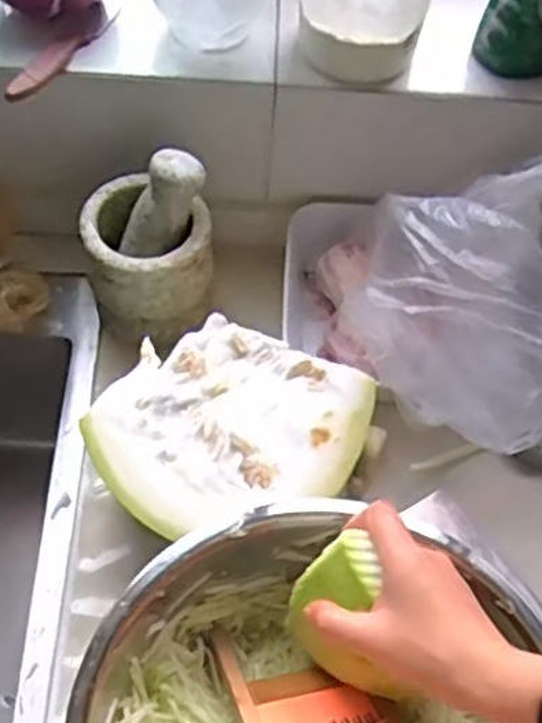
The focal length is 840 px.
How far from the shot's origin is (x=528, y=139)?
73.3 centimetres

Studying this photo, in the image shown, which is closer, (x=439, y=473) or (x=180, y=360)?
(x=180, y=360)

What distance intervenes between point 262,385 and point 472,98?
1.055 feet

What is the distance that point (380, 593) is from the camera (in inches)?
18.48

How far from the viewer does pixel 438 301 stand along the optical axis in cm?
59.3

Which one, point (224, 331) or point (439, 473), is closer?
point (224, 331)

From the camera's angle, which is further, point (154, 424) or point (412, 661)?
point (154, 424)

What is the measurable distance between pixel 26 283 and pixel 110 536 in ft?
0.849

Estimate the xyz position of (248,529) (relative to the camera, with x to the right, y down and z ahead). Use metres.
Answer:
(-0.014, 0.105, 0.514)

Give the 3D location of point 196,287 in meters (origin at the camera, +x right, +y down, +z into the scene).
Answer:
(-0.061, -0.057, 0.692)

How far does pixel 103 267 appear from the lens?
2.149 feet

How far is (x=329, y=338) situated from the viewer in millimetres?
717

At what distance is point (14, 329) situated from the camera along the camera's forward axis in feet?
2.415

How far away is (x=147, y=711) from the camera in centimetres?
51.0

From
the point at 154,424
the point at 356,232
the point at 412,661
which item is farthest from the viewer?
the point at 356,232

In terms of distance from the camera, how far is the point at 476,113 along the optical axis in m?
0.742

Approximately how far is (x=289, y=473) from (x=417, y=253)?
0.181 m

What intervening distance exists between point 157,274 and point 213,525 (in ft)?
0.683

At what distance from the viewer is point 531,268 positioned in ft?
1.926

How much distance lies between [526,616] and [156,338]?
14.87 inches

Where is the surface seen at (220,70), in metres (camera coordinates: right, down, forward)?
(-0.040, -0.226, 0.696)

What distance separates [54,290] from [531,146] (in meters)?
0.424

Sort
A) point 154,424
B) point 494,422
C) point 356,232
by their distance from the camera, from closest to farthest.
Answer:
1. point 154,424
2. point 494,422
3. point 356,232
